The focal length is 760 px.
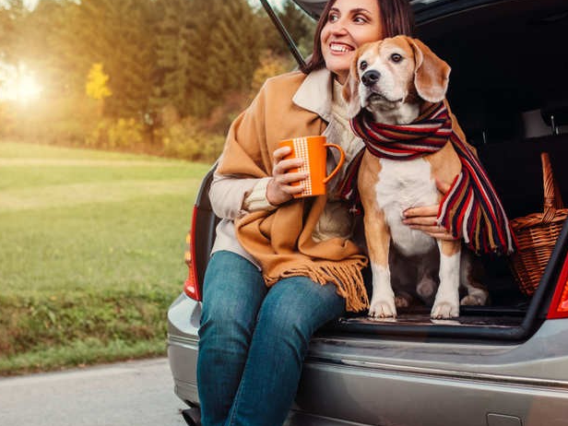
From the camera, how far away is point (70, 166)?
2172 centimetres

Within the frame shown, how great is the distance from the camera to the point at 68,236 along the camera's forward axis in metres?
13.2

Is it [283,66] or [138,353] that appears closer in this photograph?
[138,353]

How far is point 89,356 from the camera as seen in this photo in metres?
6.04

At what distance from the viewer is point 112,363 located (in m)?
6.03

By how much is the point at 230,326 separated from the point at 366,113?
0.87 m

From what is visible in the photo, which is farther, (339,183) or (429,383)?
(339,183)

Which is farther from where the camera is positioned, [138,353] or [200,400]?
[138,353]

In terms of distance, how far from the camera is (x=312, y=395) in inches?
82.9

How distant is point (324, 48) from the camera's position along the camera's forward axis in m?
2.81

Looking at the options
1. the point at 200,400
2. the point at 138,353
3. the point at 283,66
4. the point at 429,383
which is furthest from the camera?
the point at 283,66

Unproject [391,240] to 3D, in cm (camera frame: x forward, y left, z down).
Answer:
(267, -38, 10)

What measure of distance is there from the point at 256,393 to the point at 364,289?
544 millimetres

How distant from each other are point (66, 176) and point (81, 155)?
1951mm

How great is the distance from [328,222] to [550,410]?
121 centimetres

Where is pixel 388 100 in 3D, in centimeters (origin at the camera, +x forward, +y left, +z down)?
(248, -34, -37)

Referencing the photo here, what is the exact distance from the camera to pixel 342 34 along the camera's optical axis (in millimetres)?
2776

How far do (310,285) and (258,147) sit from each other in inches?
24.1

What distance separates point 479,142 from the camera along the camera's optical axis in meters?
3.79

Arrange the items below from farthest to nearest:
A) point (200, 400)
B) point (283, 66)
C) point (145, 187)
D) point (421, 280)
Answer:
1. point (283, 66)
2. point (145, 187)
3. point (421, 280)
4. point (200, 400)

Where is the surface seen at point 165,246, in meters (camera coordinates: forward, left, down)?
(12.49, 1.95, 0.56)

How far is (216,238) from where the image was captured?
105 inches

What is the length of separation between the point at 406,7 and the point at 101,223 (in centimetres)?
1319
